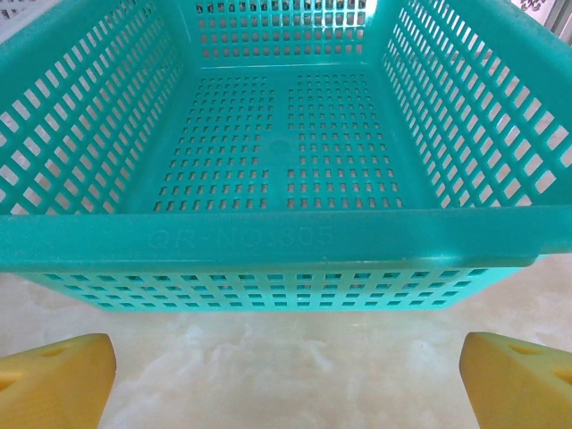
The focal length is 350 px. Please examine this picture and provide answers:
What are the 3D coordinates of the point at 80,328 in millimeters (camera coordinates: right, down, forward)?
(-108, 58, 183)

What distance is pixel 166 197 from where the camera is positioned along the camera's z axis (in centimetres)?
24.0

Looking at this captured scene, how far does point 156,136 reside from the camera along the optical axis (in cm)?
27.7

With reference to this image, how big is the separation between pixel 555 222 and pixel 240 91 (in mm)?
304

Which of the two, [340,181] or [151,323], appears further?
[340,181]

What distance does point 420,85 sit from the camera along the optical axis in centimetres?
26.2

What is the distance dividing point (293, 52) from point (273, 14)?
0.132ft

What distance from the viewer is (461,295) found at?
154 millimetres

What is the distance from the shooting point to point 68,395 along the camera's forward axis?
7.5 centimetres

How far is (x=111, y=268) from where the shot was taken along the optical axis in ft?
0.285

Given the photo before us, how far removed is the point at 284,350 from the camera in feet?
0.565

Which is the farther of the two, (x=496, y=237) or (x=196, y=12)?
(x=196, y=12)

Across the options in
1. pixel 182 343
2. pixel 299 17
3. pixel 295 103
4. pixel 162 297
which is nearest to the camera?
pixel 162 297

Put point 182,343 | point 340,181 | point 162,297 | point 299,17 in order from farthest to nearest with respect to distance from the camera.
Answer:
point 299,17 → point 340,181 → point 182,343 → point 162,297

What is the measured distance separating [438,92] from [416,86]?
0.038m

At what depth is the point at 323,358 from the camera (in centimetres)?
16.9

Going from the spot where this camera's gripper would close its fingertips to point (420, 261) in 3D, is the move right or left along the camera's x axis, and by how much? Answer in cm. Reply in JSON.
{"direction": "right", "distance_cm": 3.1}

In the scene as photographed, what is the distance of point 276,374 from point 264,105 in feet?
0.768

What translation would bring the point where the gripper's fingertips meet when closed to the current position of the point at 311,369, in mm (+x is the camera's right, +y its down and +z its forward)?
(11, 36, 72)

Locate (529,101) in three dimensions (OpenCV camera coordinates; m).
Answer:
(0.109, -0.052, 0.155)

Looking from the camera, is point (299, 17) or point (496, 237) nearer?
point (496, 237)

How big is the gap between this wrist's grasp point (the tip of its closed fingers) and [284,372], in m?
0.081

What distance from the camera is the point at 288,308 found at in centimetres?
17.4

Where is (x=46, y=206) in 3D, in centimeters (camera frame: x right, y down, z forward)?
(-11.5, -0.5, 16.6)

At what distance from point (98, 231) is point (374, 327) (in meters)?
0.140

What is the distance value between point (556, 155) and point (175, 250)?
148mm

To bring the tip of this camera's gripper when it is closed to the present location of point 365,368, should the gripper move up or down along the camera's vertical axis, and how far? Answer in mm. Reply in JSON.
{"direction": "down", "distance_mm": 36}
